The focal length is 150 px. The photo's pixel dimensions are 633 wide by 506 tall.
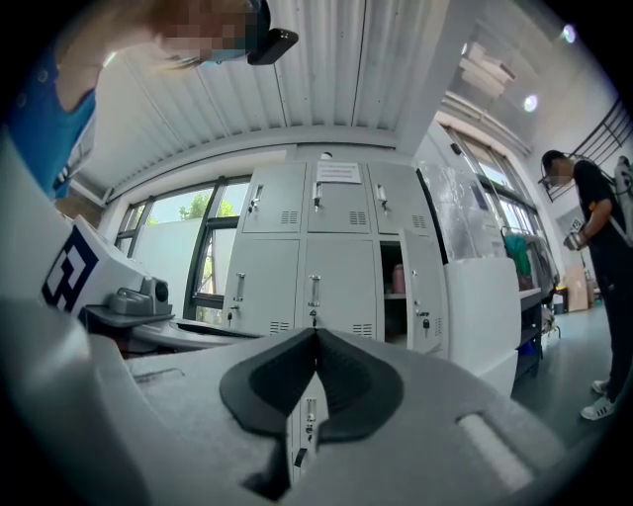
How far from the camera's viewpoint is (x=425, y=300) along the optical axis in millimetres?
428

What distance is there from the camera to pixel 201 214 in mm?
1625

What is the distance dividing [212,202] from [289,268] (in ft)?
5.532

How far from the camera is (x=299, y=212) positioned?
0.636 m

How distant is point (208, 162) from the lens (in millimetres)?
1481

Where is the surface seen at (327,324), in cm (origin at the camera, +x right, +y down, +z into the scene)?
(3.4, 25.1, 48.7)

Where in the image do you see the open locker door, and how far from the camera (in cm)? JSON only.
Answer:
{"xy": [427, 290], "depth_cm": 44.9}

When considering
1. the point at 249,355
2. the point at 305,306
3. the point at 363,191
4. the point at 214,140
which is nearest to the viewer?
the point at 249,355

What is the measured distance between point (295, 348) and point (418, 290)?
0.480 metres

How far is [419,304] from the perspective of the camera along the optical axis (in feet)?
1.327

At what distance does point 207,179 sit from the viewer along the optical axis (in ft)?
5.691

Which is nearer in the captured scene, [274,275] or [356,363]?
[356,363]

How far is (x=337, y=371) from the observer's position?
3.07 inches

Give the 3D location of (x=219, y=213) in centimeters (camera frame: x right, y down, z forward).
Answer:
(-121.2, -47.2, 160.6)

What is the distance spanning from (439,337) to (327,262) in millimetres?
535

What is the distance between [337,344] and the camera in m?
0.086

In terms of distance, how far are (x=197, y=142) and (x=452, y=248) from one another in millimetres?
2836

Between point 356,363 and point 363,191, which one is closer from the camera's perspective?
point 356,363
